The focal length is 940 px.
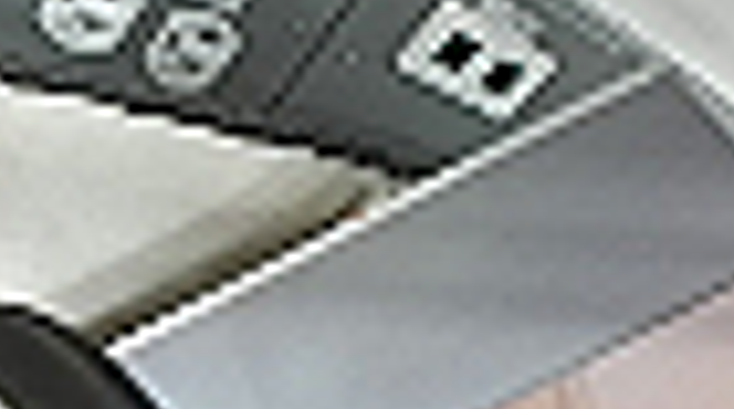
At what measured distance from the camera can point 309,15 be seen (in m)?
0.359

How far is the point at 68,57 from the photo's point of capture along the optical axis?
1.095 ft

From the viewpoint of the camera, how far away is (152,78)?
0.352 m

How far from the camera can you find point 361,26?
0.371 m

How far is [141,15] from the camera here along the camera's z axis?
334 mm

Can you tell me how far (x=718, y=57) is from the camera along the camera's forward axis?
52.2cm
